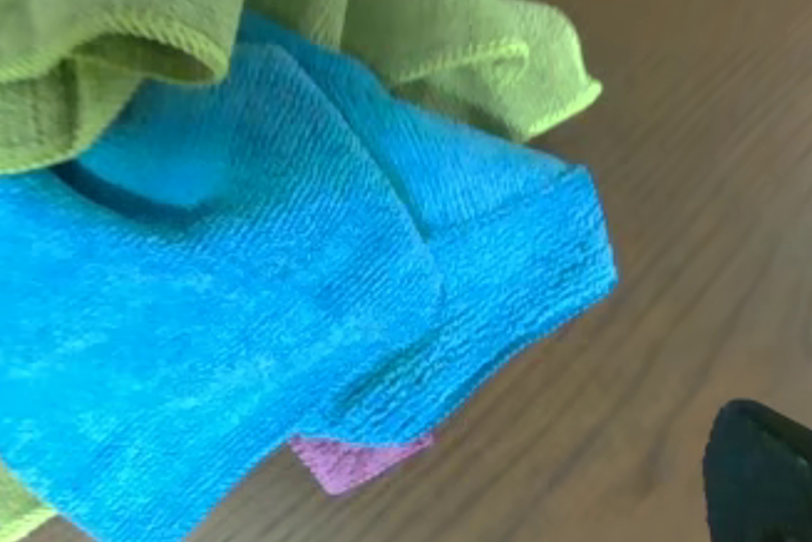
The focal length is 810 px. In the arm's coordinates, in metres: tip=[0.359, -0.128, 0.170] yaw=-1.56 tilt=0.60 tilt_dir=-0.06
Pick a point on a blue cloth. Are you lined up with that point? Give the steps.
Blue cloth: pixel (229, 287)
Going straight down, the gripper lands at: (285, 377)
Error right in the picture ≈ -0.014 m
Error up in the picture ≈ 0.023 m
Picture right, in the arm's axes = (cos(yaw), sin(yaw)) = (cos(-1.56), sin(-1.56)) = (0.011, -1.000)
Picture up, in the arm's axes = (-sin(yaw), cos(yaw)) = (1.000, 0.011)
Move = error right × picture right + error up × picture up = -0.014 × (0.011, -1.000) + 0.023 × (1.000, 0.011) = (0.023, 0.014) m
New position = tip + move = (0.359, -0.128) + (0.023, 0.014) = (0.382, -0.114) m
Length of the move = √(0.023² + 0.014²) = 0.027 m
Lined up (within 0.02 m)? 0.027 ≥ 0.02, so no
